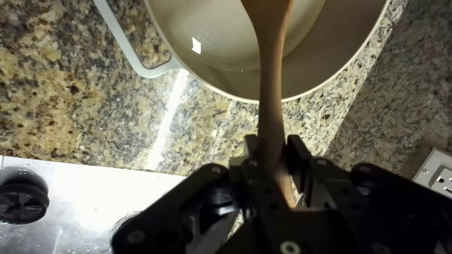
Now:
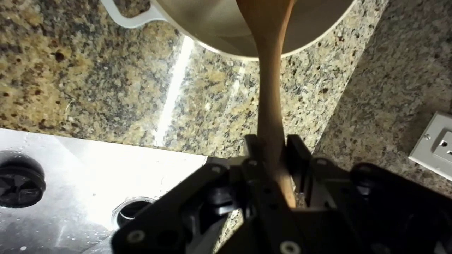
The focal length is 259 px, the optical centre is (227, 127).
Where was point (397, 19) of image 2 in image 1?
[399, 52]
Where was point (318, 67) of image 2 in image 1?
[321, 95]
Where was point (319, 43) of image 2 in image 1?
hidden
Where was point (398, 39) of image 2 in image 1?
[399, 72]
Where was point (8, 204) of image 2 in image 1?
[11, 220]
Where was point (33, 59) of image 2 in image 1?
[48, 92]
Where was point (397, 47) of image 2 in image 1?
[397, 79]
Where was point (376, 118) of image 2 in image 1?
[376, 147]
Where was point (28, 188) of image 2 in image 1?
[31, 205]
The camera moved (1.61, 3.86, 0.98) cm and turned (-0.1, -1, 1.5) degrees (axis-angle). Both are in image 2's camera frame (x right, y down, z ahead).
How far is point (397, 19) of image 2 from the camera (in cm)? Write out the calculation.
In image 1: (399, 52)
Lens distortion: small
Corrected for the turn = (399, 52) rotated by (0.1, 1, -1.5) degrees = (404, 46)
Disparity in y = 46 - 19 = 27 px
Pixels from centre = 46 - 127 = -81 px
Depth = (focal length * move down - pixels from centre * move ahead) / disparity = (259 * 3.86 - (-81) * 0.98) / 27 = (999.74 - (-79.38)) / 27 = 1079.12 / 27 = 40.0 cm
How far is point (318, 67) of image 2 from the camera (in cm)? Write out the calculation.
In image 1: (321, 95)
Lens distortion: small
Corrected for the turn = (321, 95) rotated by (0.1, 1, -1.5) degrees = (325, 92)
Disparity in y = 92 - 67 = 25 px
Pixels from centre = 92 - 127 = -35 px
Depth = (focal length * move down - pixels from centre * move ahead) / disparity = (259 * 3.86 - (-35) * 0.98) / 25 = (999.74 - (-34.3)) / 25 = 1034.04 / 25 = 41.4 cm
